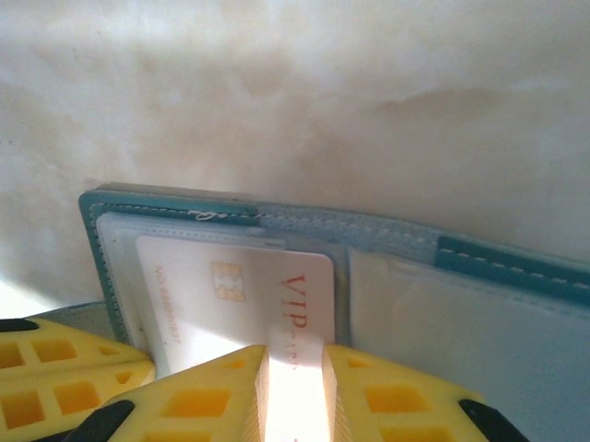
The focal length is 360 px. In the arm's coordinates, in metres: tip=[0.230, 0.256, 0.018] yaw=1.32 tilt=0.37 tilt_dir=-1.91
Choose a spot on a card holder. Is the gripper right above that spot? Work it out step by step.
Card holder: pixel (486, 317)
Going straight down, the gripper lands at: (301, 354)
Offset right in the picture ≈ 0.040 m
Offset up in the picture ≈ 0.021 m
Picture right, in the arm's axes = (cos(yaw), sin(yaw)) = (cos(1.32), sin(1.32)) = (0.248, 0.969)
Picture up, in the arm's axes = (-sin(yaw), cos(yaw)) = (-0.969, 0.248)
Move = offset right × picture right + offset up × picture up = 0.040 × (0.248, 0.969) + 0.021 × (-0.969, 0.248) = (-0.010, 0.044) m
Target = tip + move = (0.230, 0.256) + (-0.010, 0.044) = (0.220, 0.300) m
Distance to move = √((-0.010)² + 0.044²) = 0.045 m
Lined up (within 0.02 m)? 0.045 ≥ 0.02, so no
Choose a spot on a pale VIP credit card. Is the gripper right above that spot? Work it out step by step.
Pale VIP credit card: pixel (222, 298)
Going straight down, the gripper lands at: (301, 354)
Offset right in the picture ≈ -0.023 m
Offset up in the picture ≈ 0.012 m
Picture right, in the arm's axes = (cos(yaw), sin(yaw)) = (cos(1.32), sin(1.32)) = (0.248, 0.969)
Picture up, in the arm's axes = (-sin(yaw), cos(yaw)) = (-0.969, 0.248)
Move = offset right × picture right + offset up × picture up = -0.023 × (0.248, 0.969) + 0.012 × (-0.969, 0.248) = (-0.017, -0.019) m
Target = tip + move = (0.230, 0.256) + (-0.017, -0.019) = (0.213, 0.237) m
Distance to move = √((-0.017)² + (-0.019)²) = 0.025 m
Lined up (within 0.02 m)? 0.025 ≥ 0.02, so no
